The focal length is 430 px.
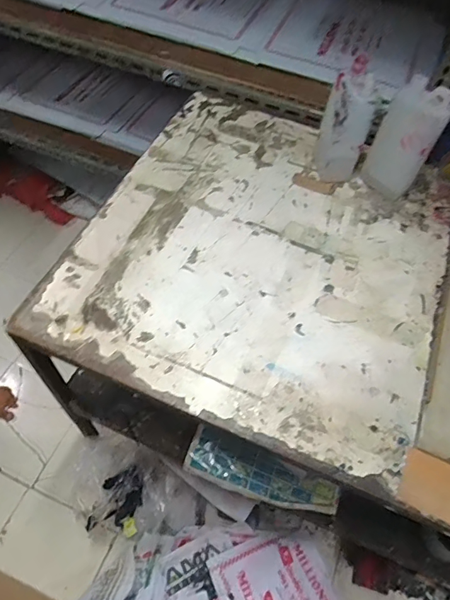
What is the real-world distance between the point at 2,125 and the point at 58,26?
1.710 ft

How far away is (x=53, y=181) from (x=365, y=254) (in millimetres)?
1348

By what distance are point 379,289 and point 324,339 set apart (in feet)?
0.48

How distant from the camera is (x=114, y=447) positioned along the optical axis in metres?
1.14

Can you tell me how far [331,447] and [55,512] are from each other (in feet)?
3.16

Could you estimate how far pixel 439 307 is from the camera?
29.08 inches

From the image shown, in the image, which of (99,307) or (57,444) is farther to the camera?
(57,444)

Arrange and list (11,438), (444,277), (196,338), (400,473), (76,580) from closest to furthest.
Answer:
(400,473), (196,338), (444,277), (76,580), (11,438)

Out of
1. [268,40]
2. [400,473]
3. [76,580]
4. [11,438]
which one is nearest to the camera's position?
[400,473]

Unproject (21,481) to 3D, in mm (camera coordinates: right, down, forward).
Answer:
(-600, 535, 1262)

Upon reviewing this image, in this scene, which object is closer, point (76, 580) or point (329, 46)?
point (329, 46)

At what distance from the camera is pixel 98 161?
1.36 meters

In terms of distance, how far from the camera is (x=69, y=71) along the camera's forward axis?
144.7 cm

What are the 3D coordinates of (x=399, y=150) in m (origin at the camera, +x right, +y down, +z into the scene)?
(0.321, -0.273, 0.786)

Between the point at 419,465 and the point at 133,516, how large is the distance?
791 mm

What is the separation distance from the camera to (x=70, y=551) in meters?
1.17

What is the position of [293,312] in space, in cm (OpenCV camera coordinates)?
(11.5, 2.2, 72.0)

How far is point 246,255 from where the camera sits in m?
0.77

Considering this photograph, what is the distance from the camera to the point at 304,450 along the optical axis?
0.60 metres

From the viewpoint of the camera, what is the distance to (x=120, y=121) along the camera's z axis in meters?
1.37

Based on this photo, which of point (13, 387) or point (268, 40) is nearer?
point (268, 40)

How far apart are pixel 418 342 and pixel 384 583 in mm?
836

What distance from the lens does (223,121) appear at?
3.114 feet
